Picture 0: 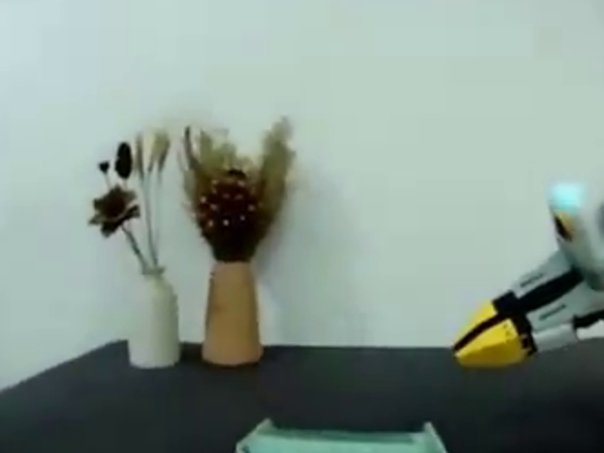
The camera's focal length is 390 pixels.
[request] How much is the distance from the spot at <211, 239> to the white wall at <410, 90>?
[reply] around 46.0 cm
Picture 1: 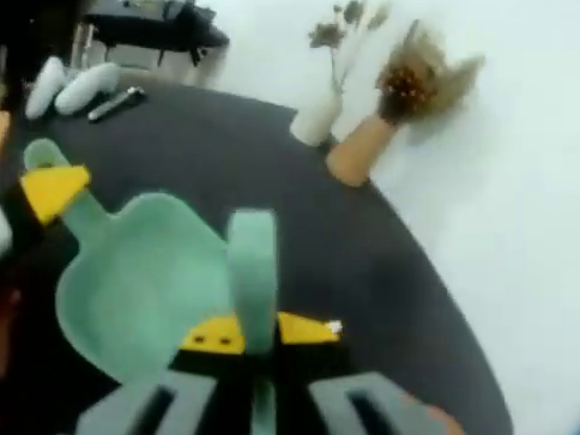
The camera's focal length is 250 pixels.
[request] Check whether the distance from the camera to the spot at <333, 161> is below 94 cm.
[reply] yes
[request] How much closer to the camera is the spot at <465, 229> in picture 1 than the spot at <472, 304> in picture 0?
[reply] 21.5 cm
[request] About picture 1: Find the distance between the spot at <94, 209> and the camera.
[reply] around 12.1 cm
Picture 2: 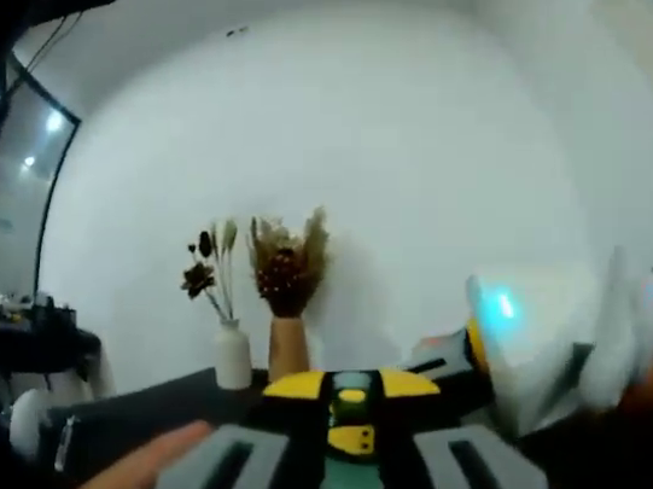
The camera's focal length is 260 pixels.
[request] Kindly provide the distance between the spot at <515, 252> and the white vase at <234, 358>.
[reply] around 71.3 cm
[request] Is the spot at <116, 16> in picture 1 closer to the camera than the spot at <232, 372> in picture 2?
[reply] no
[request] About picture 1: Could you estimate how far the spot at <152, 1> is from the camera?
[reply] around 75.6 cm
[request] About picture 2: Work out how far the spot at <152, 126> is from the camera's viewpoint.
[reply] around 87.5 cm
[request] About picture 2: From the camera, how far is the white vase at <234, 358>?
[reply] around 42.5 cm
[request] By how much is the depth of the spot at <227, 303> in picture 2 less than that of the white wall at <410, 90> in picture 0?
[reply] 21.4 cm
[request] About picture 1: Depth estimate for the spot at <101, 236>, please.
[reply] around 12.6 cm
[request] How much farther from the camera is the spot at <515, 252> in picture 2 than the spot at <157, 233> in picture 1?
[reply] 37.1 cm
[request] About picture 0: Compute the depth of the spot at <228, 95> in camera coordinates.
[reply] around 68.8 cm
